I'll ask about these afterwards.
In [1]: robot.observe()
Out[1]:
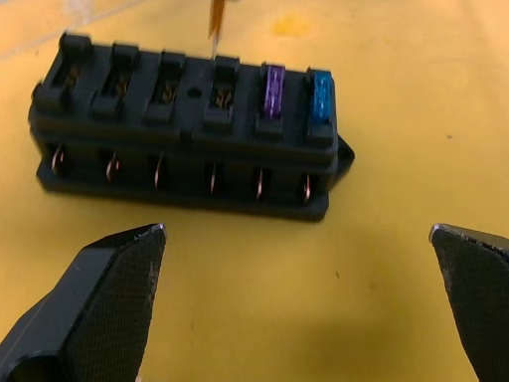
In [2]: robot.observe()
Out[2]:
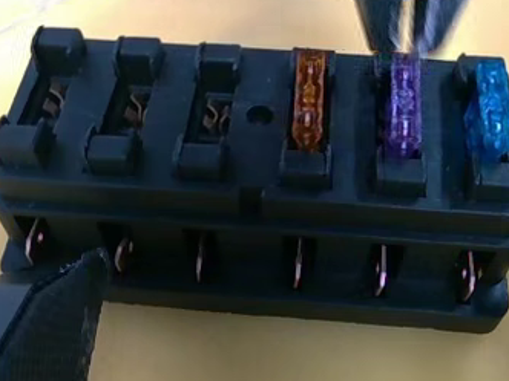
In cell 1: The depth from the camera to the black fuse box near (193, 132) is 12.1 centimeters.
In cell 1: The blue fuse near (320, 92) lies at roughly 13.0 centimeters from the camera.
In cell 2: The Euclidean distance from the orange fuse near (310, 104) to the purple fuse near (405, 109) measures 1.8 centimeters.
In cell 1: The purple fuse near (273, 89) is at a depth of 12.8 centimeters.
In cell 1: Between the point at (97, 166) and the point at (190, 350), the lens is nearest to the point at (190, 350).
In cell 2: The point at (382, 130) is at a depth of 11.1 centimeters.
